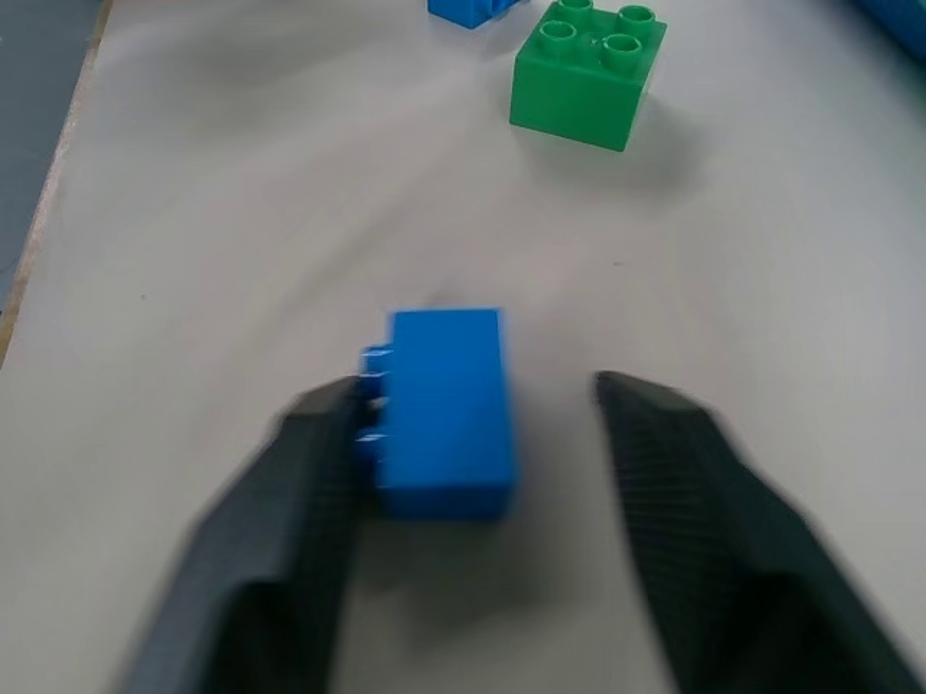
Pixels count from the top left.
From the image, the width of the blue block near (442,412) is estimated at 2.0 cm.
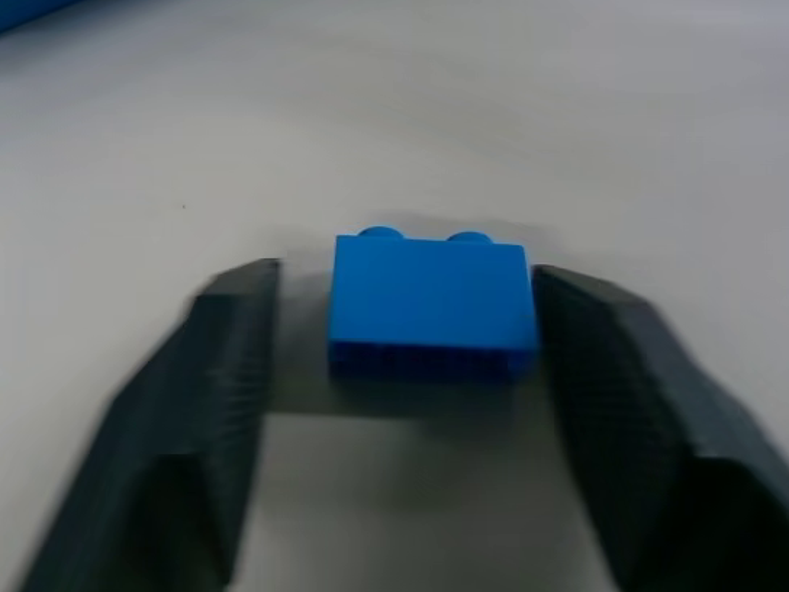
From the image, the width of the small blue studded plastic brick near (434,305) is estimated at 3.1 cm.
